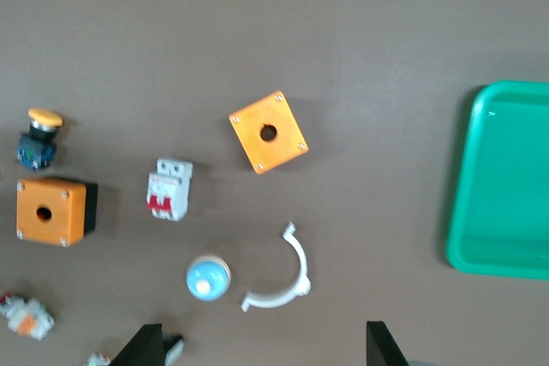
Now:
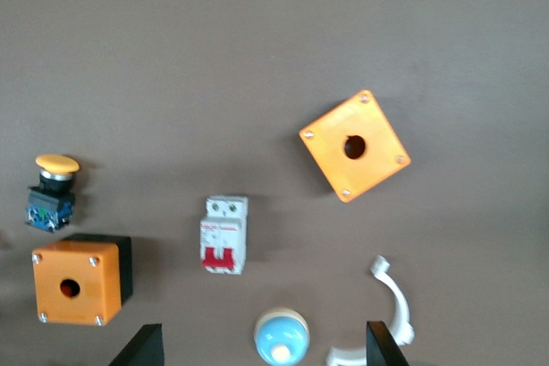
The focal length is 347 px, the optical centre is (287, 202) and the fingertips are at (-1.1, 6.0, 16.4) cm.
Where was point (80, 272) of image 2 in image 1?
[53, 202]
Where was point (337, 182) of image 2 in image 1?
[253, 157]
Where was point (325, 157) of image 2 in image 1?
[246, 138]
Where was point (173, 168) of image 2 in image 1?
[137, 133]
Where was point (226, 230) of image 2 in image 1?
[168, 184]
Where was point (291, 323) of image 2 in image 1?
[216, 267]
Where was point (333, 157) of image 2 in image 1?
[251, 139]
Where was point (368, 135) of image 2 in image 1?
[279, 125]
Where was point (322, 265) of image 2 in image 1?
[244, 224]
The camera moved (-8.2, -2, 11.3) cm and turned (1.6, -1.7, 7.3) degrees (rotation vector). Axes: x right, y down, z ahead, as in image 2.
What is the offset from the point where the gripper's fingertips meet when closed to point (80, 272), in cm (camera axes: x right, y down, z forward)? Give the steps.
Same point in image 1: (53, 202)
Lens distortion: small
With the camera's turn undone = (53, 202) rotated by (-1.6, 1.7, -7.3) degrees = (70, 240)
Shift in y = 240 - 272 = -32 px
Pixels from centre = 240 - 202 = 38 px
Depth = (focal length · move down - pixels from centre · move ahead) / shift = (347 · (-2) - 38 · 11.3) / (-32) = (-694 - 429.4) / (-32) = -1123.4 / (-32) = 35.1 cm
Right of the camera ≈ -21.2 cm
Down from the camera ≈ 7.1 cm
From the fingertips = (right, down, depth) - fingertips = (-21.2, 7.1, 35.1) - (-1.1, 6.0, 16.4) = (-20.1, 1.1, 18.7) cm
Between the fingers? no
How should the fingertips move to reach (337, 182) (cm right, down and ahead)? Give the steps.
Same point in image 1: (253, 157)
Lens distortion: small
With the camera's turn undone = (253, 157) rotated by (-1.6, 1.7, -7.3) degrees = (259, 171)
Shift in x = 259 - 337 = -78 px
Pixels from centre = 259 - 287 = -28 px
Depth = (focal length · move right - pixels from centre · move ahead) / shift = (347 · (-8.2) - (-28) · 11.3) / (-78) = (-2845.4 - (-316.4)) / (-78) = -2529 / (-78) = 32.4 cm
Right of the camera = (x - centre x) · depth / focal length = (337 - 287) · 32.4 / 347 = 4.7 cm
Down from the camera = (y - centre y) · depth / focal length = (182 - 202) · 32.4 / 347 = -1.9 cm
From the fingertips = (right, down, depth) - fingertips = (4.7, -1.9, 32.4) - (-1.1, 6.0, 16.4) = (5.8, -7.9, 16.0) cm
Between the fingers? no
